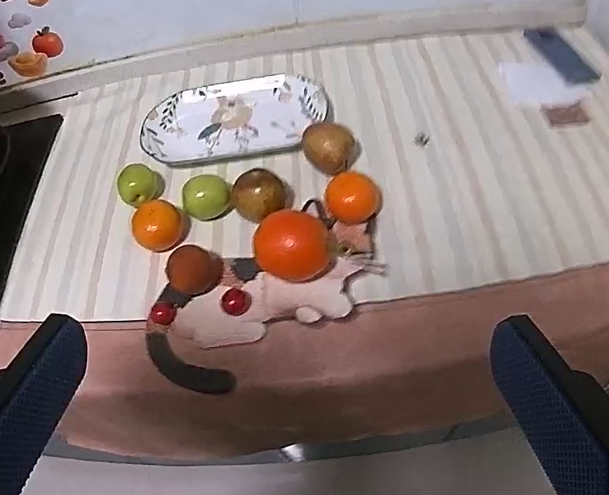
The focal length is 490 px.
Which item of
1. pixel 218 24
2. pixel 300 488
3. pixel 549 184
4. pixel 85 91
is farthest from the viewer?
pixel 300 488

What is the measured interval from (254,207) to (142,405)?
0.856 ft

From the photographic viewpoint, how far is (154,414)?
0.521 m

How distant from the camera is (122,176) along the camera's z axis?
604 mm

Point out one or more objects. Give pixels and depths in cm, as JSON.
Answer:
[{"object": "cat-shaped mat", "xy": [260, 314], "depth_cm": 52.5}, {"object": "empty patterned oval plate", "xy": [236, 126], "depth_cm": 68.4}, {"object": "big orange", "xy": [291, 245], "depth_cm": 50.0}]

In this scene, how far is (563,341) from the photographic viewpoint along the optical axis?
0.465 m

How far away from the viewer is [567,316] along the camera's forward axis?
47.0 cm

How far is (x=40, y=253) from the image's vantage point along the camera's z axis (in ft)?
1.991

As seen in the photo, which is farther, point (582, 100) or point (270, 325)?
point (582, 100)

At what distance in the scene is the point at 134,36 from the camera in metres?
0.734

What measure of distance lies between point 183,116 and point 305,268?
0.347m

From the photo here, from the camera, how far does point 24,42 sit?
0.708 metres

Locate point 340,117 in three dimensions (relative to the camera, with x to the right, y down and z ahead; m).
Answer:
(0.051, -0.183, 0.677)

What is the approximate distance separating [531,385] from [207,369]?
439 mm

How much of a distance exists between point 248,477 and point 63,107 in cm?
94.2

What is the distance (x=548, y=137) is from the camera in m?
0.609

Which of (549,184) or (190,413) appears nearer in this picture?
(190,413)

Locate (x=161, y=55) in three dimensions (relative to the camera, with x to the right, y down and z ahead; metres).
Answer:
(-0.244, -0.324, 0.764)
